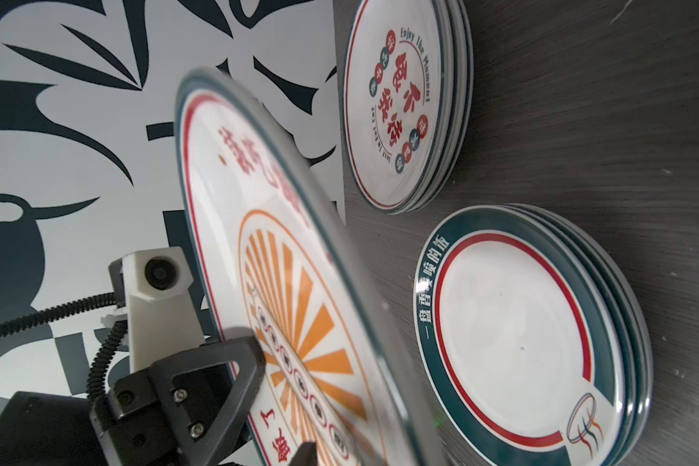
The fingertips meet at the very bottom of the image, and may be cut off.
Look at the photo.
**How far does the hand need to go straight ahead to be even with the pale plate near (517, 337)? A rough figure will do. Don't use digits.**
Twelve centimetres.

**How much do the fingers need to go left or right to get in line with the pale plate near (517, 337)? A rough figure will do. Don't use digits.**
Right ten centimetres.

